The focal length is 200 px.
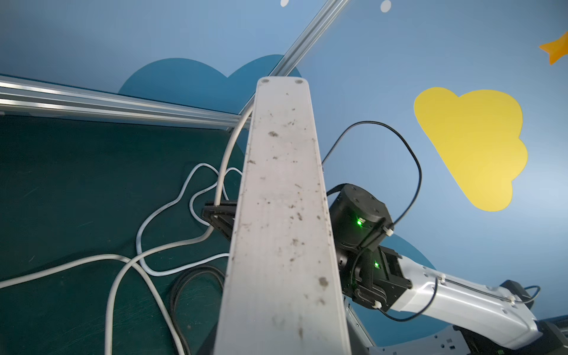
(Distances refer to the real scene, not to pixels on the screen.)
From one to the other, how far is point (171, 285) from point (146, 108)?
33.9cm

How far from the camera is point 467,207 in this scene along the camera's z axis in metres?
0.544

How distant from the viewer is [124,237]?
338 millimetres

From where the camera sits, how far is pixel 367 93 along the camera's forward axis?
575mm

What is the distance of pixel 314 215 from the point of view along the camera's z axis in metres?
0.066

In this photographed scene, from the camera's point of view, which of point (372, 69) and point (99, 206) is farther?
point (372, 69)

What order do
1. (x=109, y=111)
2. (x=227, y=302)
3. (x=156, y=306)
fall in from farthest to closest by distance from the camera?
(x=109, y=111) > (x=156, y=306) > (x=227, y=302)

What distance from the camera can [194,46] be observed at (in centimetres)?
41.2

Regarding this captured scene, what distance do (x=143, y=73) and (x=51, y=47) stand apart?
0.127m

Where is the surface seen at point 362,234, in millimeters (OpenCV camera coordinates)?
(101, 47, 243)

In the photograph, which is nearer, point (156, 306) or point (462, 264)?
point (156, 306)

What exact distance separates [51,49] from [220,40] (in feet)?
0.897

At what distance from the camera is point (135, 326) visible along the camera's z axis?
294 mm

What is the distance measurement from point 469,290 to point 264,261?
377 millimetres

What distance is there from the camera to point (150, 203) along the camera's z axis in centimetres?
39.8

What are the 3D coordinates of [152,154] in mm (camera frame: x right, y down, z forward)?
(-291, -83, 454)

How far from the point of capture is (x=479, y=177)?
0.518 meters

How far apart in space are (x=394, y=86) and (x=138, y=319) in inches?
29.05

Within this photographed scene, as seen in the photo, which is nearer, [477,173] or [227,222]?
[227,222]

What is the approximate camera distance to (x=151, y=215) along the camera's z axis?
38.5 centimetres

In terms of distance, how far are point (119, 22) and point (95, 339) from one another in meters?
0.428

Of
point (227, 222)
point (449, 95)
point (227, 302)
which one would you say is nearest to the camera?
point (227, 302)

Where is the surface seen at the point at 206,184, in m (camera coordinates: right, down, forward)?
(-0.196, -0.022, 0.531)
